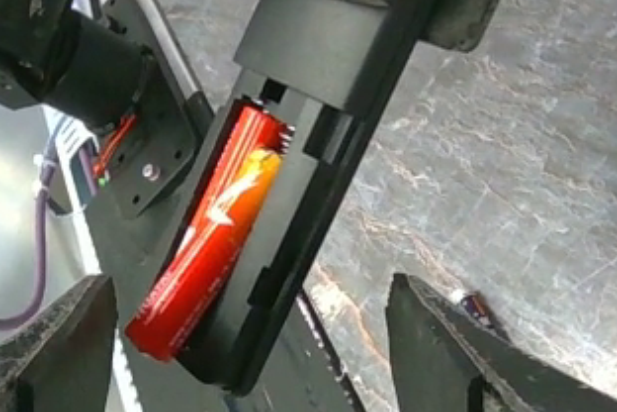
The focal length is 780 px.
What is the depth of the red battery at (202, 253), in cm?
14.0
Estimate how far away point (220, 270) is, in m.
0.137
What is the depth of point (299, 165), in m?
0.132
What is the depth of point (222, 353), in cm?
13.6
